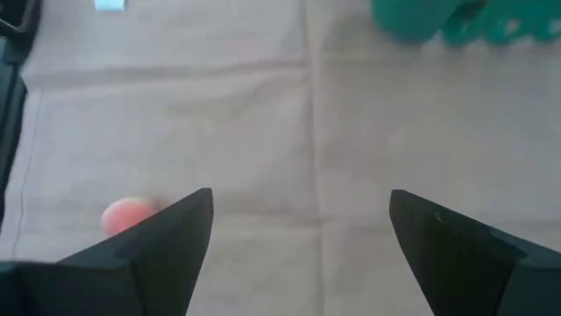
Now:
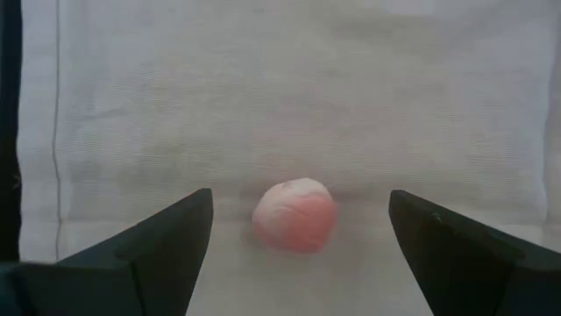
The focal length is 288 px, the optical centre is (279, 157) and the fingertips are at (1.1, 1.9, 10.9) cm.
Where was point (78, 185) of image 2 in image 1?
[32, 211]
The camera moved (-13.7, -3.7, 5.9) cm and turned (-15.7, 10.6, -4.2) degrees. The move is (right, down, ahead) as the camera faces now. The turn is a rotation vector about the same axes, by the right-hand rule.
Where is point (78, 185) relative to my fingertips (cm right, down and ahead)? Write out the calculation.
In image 1: (32, 211)
Lens distortion: small
Corrected for the turn = (32, 211) rotated by (15.7, -10.6, 4.2) degrees = (-78, 110)
Parallax in x = -78 - 78 = -156 px
Pixels from centre = -78 - 279 = -357 px
Depth = (focal length · move right - pixels from centre · move ahead) / parallax = (288 · (-13.7) - (-357) · 5.9) / (-156) = (-3945.6 - (-2106.3)) / (-156) = -1839.3 / (-156) = 11.8 cm
Right of the camera ≈ -8.4 cm
Down from the camera ≈ 1.1 cm
From the fingertips = (right, down, depth) - fingertips = (-8.4, 1.1, 11.8) - (1.1, 1.9, 10.9) = (-9.5, -0.8, 0.9) cm
If I closed now, would that point be between the fingertips? no
